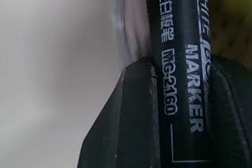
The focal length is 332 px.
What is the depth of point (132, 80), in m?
0.079
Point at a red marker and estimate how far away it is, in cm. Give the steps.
Location: (179, 45)
Endpoints: (151, 53), (210, 49)
Size in pixels = √((210 - 151)² + (53 - 49)²) = 59 px
True size ≈ 1.6 cm
Depth = focal length · true size / size in pixels = 332 · 1.6 / 59 = 9.0 cm
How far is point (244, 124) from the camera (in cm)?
6.3
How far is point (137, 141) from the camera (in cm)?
6.2
